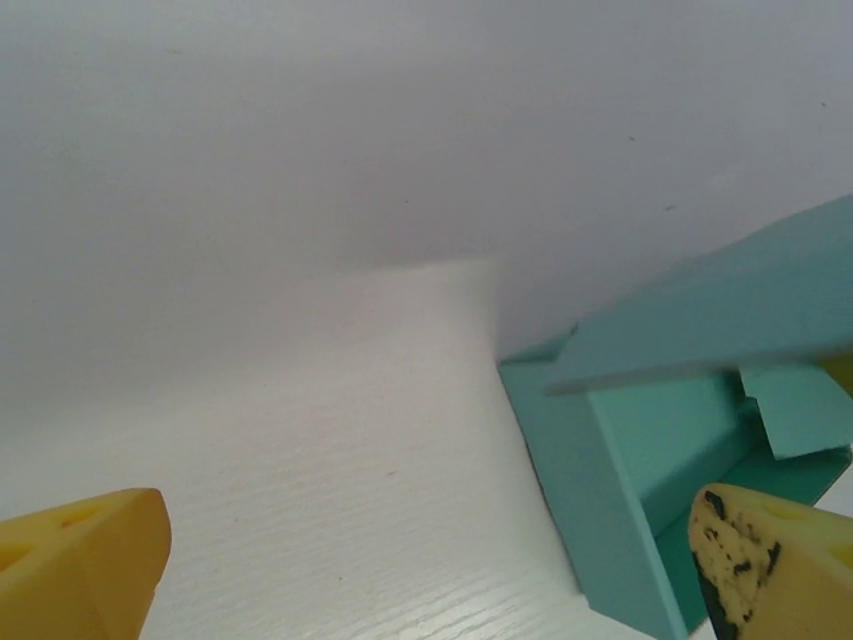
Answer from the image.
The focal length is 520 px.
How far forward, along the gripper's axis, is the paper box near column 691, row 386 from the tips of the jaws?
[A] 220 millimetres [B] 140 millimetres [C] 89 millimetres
[B]

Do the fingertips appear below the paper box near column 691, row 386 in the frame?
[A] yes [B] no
[A]

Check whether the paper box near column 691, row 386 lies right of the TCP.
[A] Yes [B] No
[A]

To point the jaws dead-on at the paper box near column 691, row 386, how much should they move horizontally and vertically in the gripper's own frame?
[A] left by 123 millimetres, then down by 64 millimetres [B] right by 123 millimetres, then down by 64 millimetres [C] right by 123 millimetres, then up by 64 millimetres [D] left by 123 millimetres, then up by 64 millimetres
[B]

